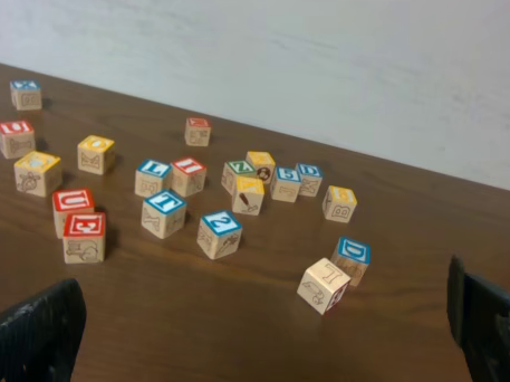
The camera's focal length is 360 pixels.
I need to move sideways to line up with the blue-lettered cube @ <163, 204>, and the move is 9.5 cm to the left.
Distance from the fingertips to the pale yellow-faced cube @ <96, 153>: 35.3 cm.
The distance from the camera to the blue-lettered cube @ <163, 204> comes out to 33.8 cm.
